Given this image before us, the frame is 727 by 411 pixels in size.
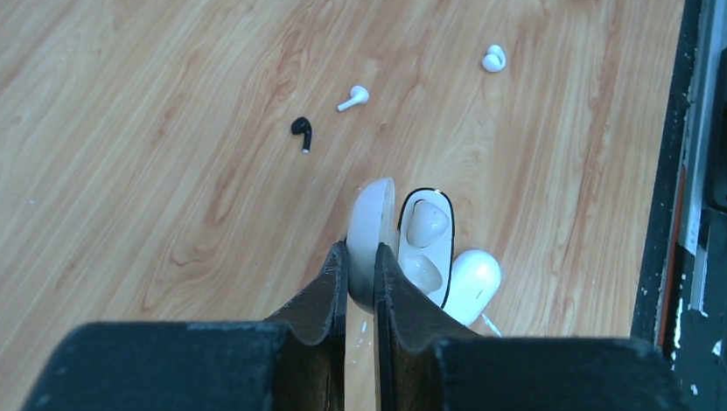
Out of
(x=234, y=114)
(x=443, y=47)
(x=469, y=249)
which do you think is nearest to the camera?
(x=469, y=249)

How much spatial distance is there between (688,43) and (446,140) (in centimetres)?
31.2

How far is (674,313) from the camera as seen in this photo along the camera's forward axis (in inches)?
12.67

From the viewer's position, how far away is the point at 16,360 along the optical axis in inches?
10.79

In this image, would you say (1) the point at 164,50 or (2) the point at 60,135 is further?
(1) the point at 164,50

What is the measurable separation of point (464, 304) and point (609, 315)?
137 millimetres

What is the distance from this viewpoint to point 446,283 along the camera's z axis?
0.149m

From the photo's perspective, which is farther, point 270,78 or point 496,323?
point 270,78

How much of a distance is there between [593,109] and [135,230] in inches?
17.28

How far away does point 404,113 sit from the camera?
358mm

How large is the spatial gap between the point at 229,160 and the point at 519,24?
1.084 feet

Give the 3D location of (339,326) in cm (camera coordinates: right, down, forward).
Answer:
(-0.5, 2.6, 8.2)

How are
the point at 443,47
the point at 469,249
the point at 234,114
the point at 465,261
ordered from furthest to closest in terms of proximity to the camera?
the point at 443,47 > the point at 234,114 > the point at 469,249 > the point at 465,261

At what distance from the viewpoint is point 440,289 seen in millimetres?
149

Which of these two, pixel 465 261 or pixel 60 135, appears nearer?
pixel 465 261

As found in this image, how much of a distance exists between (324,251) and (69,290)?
0.649 feet

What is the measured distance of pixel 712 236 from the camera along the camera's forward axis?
1.134 feet

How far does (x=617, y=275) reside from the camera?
1.071 ft

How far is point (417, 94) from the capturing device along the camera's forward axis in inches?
14.39

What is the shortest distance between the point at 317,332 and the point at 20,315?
0.333m

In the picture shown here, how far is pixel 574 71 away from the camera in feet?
1.274

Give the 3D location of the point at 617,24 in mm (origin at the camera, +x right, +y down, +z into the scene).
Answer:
(280, -201, 412)

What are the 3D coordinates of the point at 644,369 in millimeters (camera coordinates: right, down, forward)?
(25, 14, 32)
